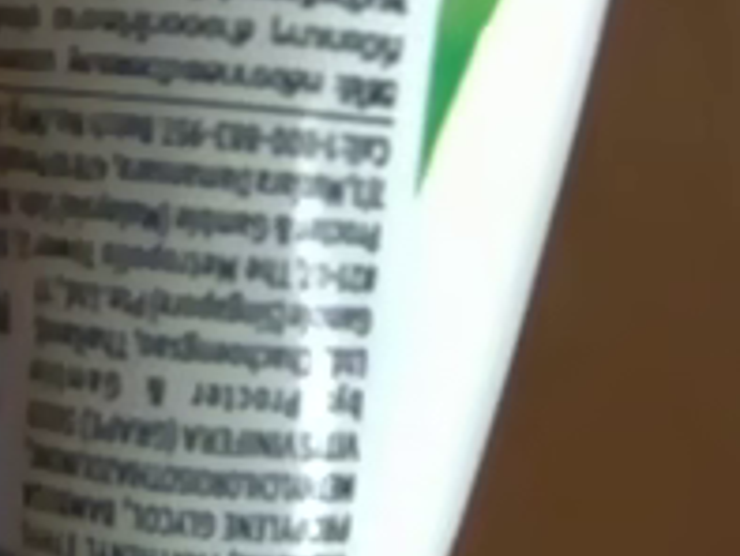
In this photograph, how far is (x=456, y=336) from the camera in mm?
63

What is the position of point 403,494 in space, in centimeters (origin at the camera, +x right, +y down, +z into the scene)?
(0.1, 1.1, 6.3)

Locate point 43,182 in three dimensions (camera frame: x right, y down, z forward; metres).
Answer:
(-0.016, -0.005, 0.057)

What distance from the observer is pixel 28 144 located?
0.057m

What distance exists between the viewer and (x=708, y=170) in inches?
10.64

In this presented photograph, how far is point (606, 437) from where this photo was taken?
1.125ft

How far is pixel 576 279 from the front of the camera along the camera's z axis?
0.294 meters

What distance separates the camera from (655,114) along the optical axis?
10.11 inches

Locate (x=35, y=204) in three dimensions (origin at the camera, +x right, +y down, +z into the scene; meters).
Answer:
(-0.016, -0.004, 0.057)

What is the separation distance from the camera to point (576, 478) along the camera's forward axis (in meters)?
0.357

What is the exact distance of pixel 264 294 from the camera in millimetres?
58

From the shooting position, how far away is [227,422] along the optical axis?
5.8cm

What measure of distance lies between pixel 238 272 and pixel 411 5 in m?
0.015
